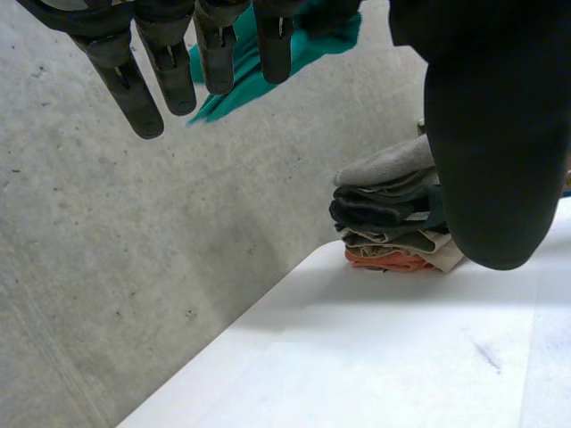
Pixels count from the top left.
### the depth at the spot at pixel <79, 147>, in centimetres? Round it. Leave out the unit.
60

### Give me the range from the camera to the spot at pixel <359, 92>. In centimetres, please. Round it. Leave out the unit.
132

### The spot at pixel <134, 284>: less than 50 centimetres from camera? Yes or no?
No

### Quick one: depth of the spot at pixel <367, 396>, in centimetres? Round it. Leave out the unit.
38

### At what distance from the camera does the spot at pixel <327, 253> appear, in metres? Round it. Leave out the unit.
0.89

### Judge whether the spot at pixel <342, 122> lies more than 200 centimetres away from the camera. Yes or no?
No

